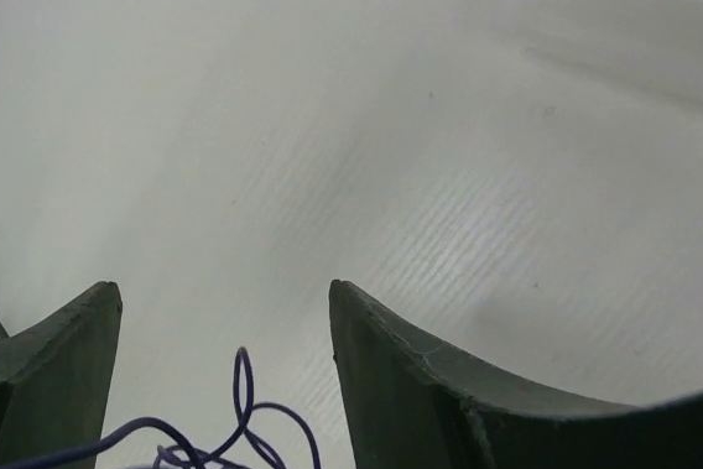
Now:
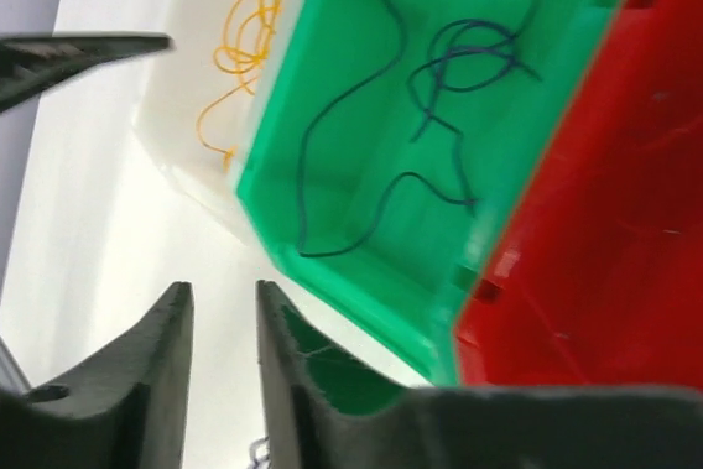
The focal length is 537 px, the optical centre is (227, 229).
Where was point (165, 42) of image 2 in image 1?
moved
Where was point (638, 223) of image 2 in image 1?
out of view
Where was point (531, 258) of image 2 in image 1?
out of view
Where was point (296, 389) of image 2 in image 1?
on the gripper
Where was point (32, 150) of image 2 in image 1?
out of view
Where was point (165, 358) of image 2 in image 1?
on the gripper
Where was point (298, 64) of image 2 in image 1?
out of view
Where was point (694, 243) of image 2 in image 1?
out of view
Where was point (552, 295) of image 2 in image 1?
out of view
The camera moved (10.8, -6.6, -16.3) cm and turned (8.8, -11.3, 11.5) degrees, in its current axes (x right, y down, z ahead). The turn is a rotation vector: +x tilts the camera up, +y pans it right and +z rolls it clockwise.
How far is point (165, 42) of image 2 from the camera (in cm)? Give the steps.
In image 1: it moved, so can't triangulate
Depth ≈ 18.5 cm
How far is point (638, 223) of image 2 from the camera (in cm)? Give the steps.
In image 1: out of view, so can't triangulate
Depth ≈ 19.6 cm
